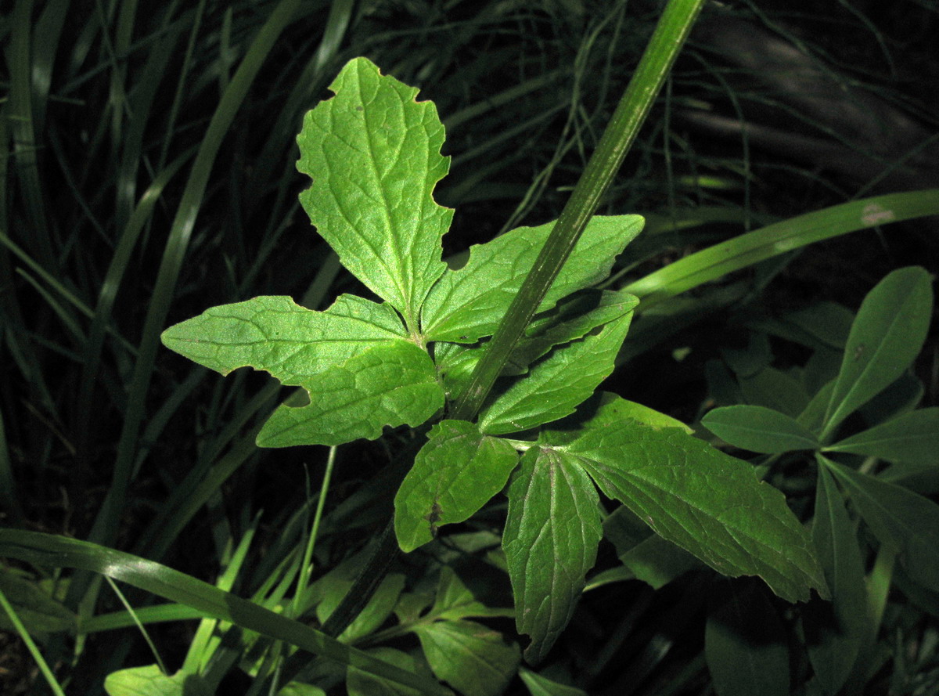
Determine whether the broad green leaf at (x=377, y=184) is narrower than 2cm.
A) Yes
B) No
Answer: B
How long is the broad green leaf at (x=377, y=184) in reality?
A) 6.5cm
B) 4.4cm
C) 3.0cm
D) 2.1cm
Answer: A
